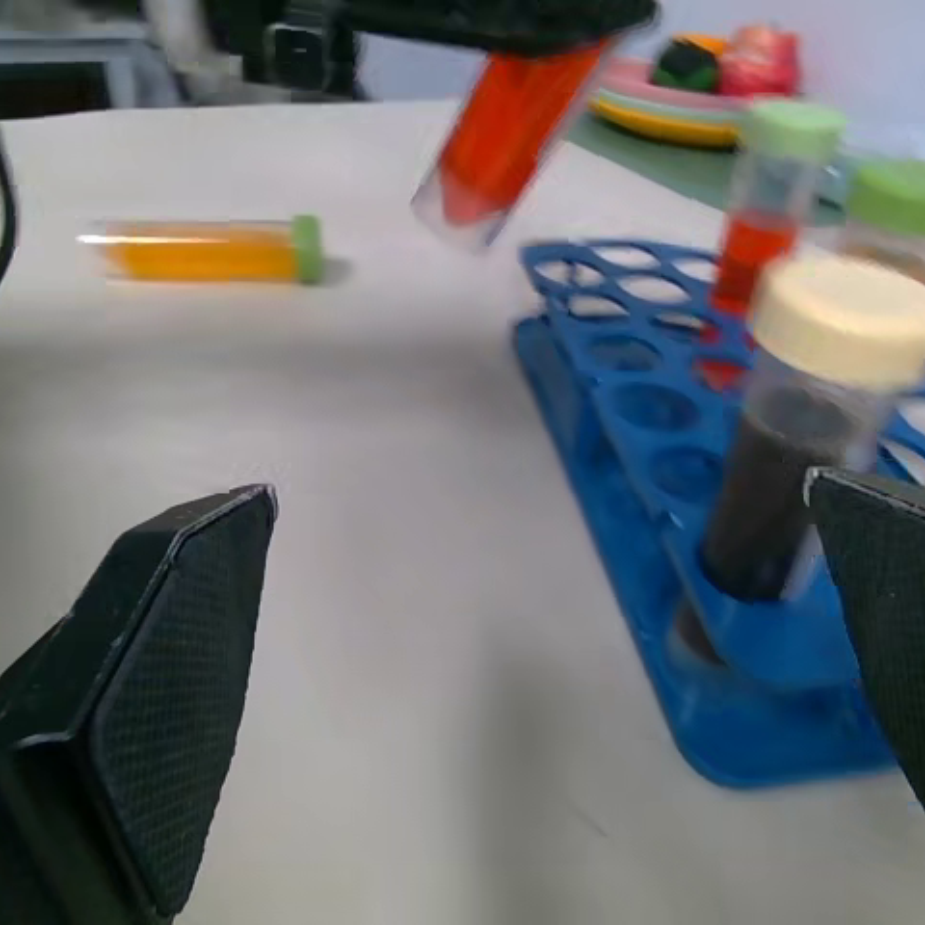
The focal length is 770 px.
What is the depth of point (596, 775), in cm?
17.8
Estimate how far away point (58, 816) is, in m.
0.056
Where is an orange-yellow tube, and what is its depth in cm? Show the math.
Location: (203, 253)
Edges: (99, 249), (322, 249)
Span in the image = 322 - 99 = 223 px
True span ~ 11.2 cm
Distance from the camera = focal length * true span / span in the image = 770 * 11.2 / 223 = 38.7 cm
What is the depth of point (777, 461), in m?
0.151
